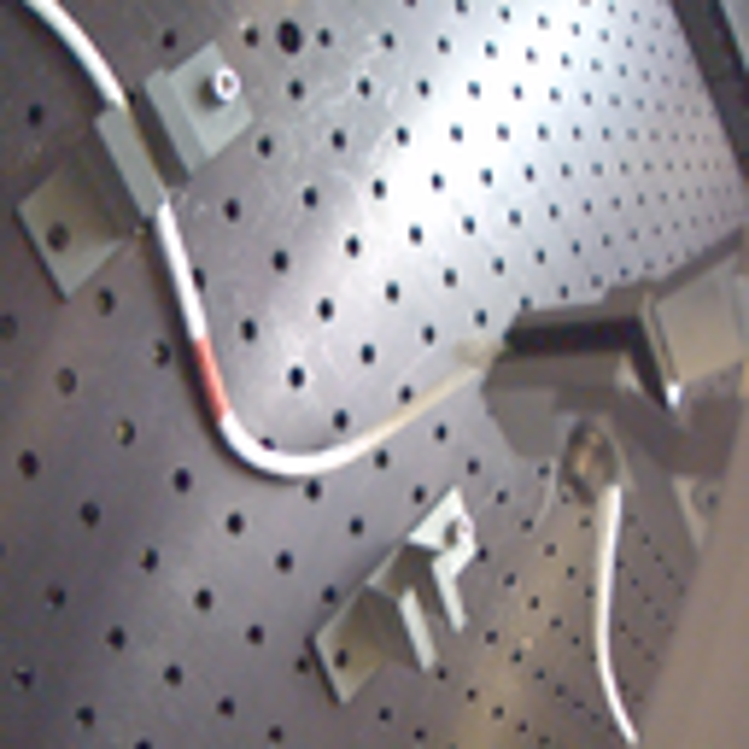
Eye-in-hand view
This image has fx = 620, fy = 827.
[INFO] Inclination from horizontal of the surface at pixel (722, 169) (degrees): 0
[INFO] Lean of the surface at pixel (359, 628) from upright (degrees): 88
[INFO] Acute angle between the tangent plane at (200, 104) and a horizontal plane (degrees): 0
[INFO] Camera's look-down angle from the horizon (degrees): 54
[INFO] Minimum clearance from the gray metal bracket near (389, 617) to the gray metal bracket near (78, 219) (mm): 134
